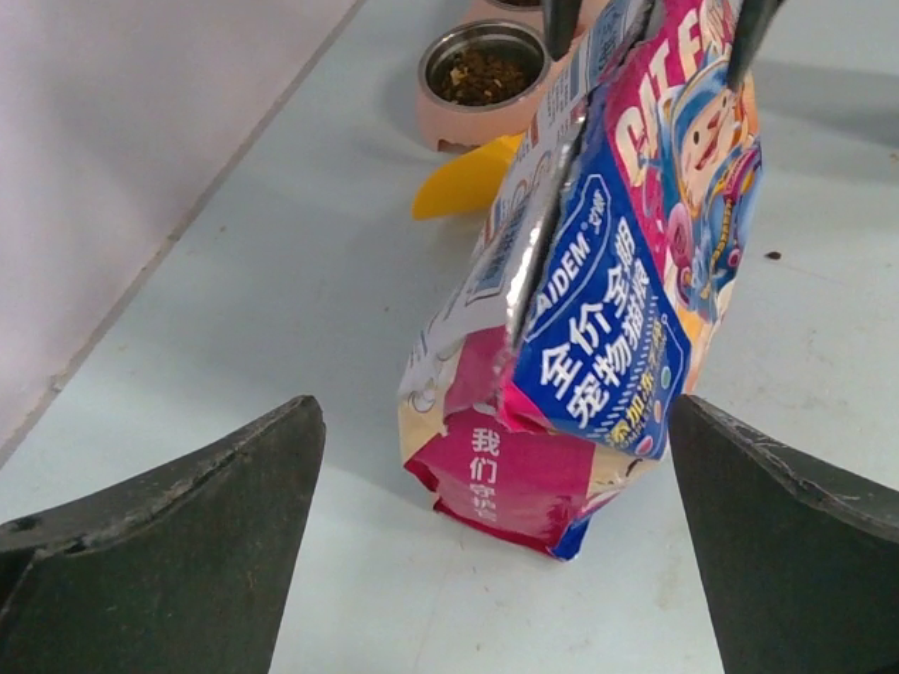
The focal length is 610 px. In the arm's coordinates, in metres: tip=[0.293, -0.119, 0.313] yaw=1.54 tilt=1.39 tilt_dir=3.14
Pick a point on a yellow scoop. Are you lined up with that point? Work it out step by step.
Yellow scoop: at (457, 191)
Spot straight below the gripper: (561, 575)
Error right in the picture ≈ -0.072 m
Error up in the picture ≈ 0.312 m
Picture right, in the arm's axes = (cos(yaw), sin(yaw)) = (cos(1.54), sin(1.54)) = (0.031, 1.000)
Picture up, in the arm's axes = (-sin(yaw), cos(yaw)) = (-1.000, 0.031)
Move = error right × picture right + error up × picture up = -0.072 × (0.031, 1.000) + 0.312 × (-1.000, 0.031) = (-0.314, -0.062) m
New position = tip + move = (0.293, -0.119) + (-0.314, -0.062) = (-0.021, -0.181) m
Distance to move = √((-0.314)² + (-0.062)²) = 0.320 m
Lined up (within 0.02 m)? 0.320 ≥ 0.02, so no
